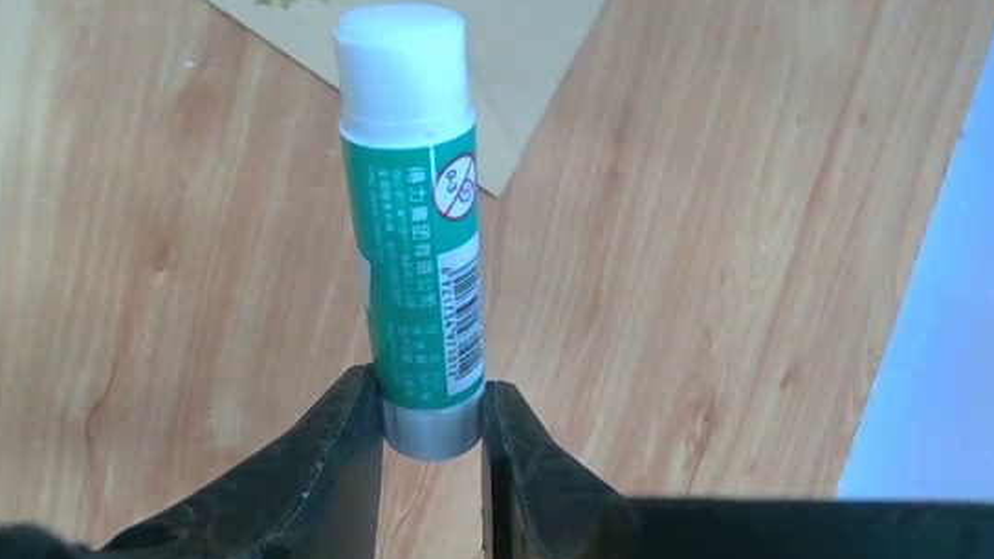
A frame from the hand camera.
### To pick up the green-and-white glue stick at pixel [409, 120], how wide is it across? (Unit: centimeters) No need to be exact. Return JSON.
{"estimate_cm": 2}

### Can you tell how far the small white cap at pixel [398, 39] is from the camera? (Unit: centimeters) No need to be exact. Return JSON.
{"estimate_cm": 10}

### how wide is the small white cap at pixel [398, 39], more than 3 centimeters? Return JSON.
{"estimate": false}

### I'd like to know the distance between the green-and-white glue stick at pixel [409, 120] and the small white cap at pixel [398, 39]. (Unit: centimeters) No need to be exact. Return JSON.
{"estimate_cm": 1}

